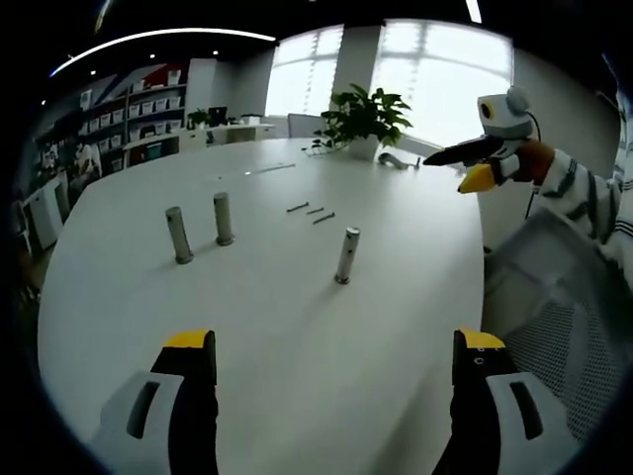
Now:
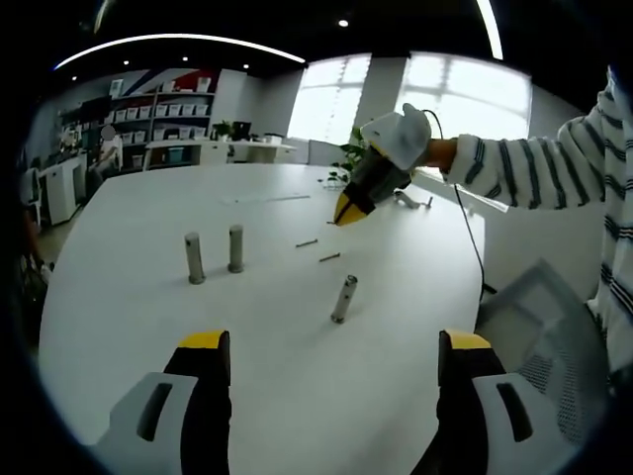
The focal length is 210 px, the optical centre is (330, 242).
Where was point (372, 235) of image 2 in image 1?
[364, 194]
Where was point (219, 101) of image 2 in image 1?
[191, 91]
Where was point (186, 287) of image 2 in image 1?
[174, 268]
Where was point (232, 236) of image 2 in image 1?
[217, 204]
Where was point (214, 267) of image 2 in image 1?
[202, 244]
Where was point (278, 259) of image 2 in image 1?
[269, 226]
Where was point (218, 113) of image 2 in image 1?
[192, 102]
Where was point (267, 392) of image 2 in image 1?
[274, 370]
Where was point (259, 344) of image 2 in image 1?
[258, 317]
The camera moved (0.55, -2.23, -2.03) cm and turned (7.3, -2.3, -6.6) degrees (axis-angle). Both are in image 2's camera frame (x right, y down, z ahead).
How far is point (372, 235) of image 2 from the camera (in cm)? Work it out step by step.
In image 1: (364, 194)
Lens distortion: small
Corrected for the turn = (364, 194) rotated by (-7.3, 2.3, 6.6) degrees = (376, 226)
Shift in y = 226 − 235 = -9 px, too small to triangulate
Depth by eye ≈ 50.5 cm
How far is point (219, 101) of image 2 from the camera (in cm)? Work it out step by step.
In image 1: (191, 91)
Lens distortion: too large to triangulate
Depth by eye ≈ 360.0 cm
